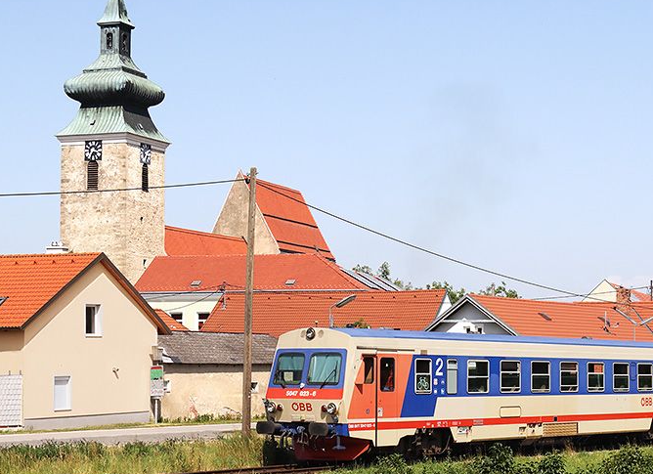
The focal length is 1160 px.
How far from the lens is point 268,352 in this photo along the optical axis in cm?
4735

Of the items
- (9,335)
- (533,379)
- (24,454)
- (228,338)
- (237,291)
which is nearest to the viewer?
(24,454)

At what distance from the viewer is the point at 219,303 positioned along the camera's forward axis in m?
61.9

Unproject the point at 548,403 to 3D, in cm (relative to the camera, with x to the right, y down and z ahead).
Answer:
(530, 397, 2735)

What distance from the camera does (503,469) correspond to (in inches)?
637

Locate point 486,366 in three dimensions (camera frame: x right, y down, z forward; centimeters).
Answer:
(353, 288, 2542)

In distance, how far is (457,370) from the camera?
24704mm

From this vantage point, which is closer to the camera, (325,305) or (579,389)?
(579,389)

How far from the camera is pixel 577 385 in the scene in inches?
1114

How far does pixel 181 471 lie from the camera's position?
72.2ft

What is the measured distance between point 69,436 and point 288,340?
991 cm

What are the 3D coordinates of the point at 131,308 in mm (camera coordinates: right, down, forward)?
(-6486, 2378, 38828)

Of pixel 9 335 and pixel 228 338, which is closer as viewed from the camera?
pixel 9 335

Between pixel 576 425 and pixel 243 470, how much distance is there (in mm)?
10119

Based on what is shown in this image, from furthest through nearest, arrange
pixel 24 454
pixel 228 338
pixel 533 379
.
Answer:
pixel 228 338, pixel 533 379, pixel 24 454

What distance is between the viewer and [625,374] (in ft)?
98.8

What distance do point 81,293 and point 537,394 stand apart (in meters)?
15.9

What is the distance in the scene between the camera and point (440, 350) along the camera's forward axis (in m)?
24.3

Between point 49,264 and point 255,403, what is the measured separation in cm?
1134

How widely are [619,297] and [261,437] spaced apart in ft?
132

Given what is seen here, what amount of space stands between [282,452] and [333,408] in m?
3.02

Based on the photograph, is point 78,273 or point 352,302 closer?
point 78,273

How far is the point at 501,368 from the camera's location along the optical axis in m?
25.9
